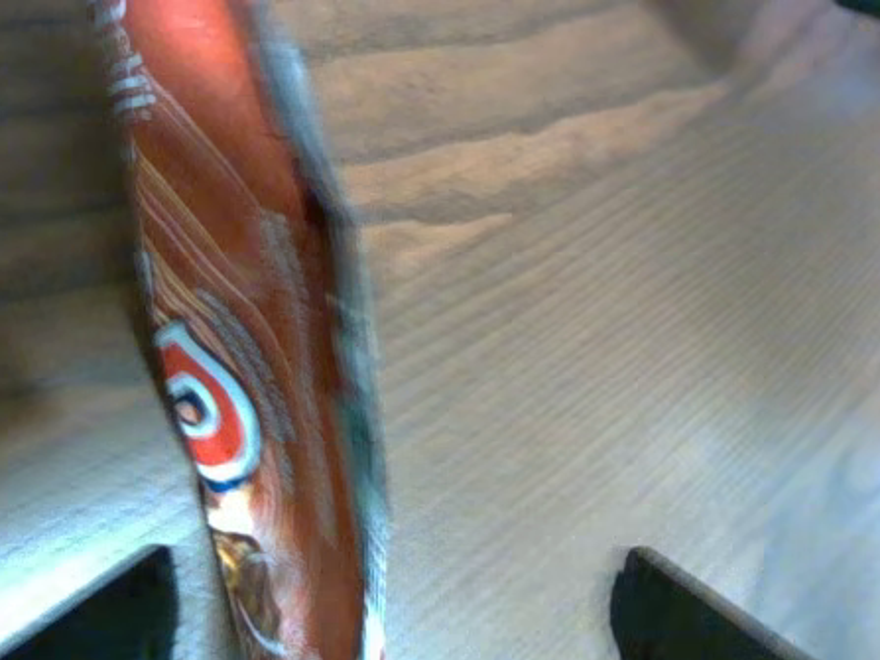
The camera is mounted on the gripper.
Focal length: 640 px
The approach-axis offset between the TCP and the orange bar wrapper is 0.029 m.
The horizontal offset in the image from the tool tip to the orange bar wrapper is 0.021 m left.
